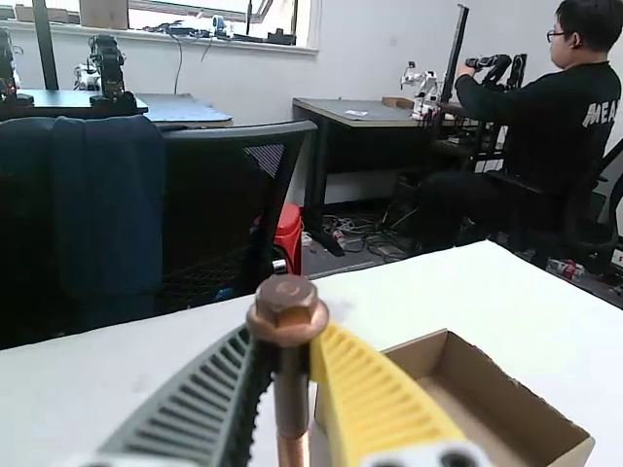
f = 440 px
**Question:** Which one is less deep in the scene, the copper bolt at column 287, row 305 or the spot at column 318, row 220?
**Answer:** copper bolt at column 287, row 305

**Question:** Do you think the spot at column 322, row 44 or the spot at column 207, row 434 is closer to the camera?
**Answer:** spot at column 207, row 434

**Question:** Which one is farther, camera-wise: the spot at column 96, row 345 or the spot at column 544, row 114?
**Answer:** spot at column 544, row 114

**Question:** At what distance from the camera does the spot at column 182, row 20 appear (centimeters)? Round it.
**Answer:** 194

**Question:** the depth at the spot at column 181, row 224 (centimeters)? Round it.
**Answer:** 66

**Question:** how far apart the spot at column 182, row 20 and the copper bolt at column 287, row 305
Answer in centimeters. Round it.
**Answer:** 215

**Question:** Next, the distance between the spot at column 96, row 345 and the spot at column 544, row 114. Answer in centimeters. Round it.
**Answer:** 156

